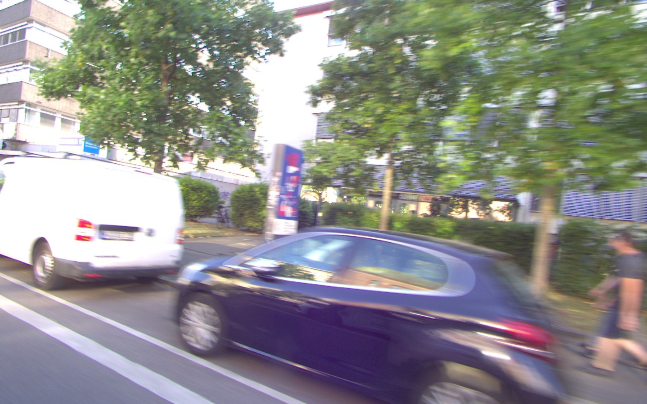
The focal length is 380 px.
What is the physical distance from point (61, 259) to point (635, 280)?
23.7ft

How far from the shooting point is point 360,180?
1331cm

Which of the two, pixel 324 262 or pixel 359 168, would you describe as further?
pixel 359 168

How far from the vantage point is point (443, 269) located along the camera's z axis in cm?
286

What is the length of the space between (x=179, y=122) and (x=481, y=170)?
10.0 meters

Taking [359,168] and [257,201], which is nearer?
[359,168]

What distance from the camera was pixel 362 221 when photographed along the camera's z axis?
1394 centimetres

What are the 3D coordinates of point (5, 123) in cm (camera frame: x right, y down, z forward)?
(-2928, -691, 3402)

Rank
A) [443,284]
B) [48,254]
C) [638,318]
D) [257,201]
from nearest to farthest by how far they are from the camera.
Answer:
1. [443,284]
2. [638,318]
3. [48,254]
4. [257,201]

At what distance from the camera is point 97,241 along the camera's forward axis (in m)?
5.15

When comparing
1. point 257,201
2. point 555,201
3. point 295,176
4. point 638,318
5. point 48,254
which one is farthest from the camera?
point 257,201

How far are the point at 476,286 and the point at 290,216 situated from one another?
7925 millimetres

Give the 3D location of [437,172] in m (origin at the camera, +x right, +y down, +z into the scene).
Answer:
(3.52, -0.86, 11.81)

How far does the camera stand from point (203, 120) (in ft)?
40.8

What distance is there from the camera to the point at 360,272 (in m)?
2.96

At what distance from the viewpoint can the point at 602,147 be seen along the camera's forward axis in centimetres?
610

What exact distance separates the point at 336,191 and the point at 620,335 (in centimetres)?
1732

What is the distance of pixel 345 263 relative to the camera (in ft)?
10.3

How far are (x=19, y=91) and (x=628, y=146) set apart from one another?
1414 inches

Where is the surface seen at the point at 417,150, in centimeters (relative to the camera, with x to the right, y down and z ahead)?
(304, -161, 1239)

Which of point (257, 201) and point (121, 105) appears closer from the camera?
point (121, 105)

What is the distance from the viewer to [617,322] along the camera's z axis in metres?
4.48

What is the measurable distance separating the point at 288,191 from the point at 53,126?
33.8 m
